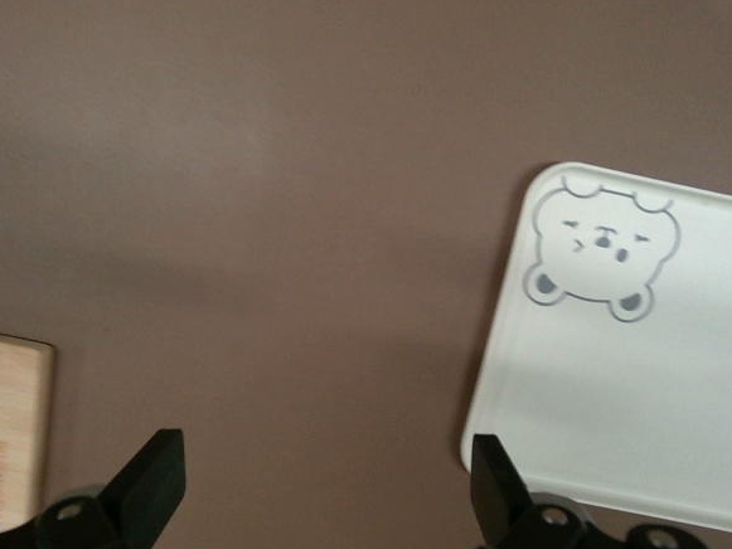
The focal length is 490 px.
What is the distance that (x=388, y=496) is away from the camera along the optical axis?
1.366 feet

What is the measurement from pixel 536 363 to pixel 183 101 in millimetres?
344

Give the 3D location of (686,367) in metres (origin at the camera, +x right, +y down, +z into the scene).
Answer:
(0.260, 0.075, 0.397)

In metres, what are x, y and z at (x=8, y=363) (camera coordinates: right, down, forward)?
(-0.286, 0.071, 0.383)

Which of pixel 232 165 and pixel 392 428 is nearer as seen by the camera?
pixel 232 165

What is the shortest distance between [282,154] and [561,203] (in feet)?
0.71

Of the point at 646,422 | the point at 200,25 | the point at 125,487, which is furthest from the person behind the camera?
the point at 646,422

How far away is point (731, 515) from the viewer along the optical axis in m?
0.42

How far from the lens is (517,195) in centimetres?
37.8

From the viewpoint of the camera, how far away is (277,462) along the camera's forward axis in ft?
1.35

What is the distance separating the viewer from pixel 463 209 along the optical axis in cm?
38.0

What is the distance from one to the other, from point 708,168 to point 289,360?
360 millimetres

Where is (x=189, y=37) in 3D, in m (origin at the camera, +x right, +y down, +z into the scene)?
(-0.131, -0.177, 0.359)

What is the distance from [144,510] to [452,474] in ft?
1.11

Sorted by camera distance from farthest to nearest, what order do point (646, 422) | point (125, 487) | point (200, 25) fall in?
1. point (646, 422)
2. point (200, 25)
3. point (125, 487)

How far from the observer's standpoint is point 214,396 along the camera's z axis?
403 millimetres

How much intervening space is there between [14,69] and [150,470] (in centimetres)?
37.7

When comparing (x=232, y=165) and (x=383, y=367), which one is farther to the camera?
(x=383, y=367)

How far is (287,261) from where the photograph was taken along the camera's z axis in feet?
1.26

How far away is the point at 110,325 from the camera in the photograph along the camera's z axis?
0.39 metres

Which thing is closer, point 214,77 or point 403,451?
point 214,77

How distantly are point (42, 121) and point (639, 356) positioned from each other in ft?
1.66

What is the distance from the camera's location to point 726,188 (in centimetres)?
37.7
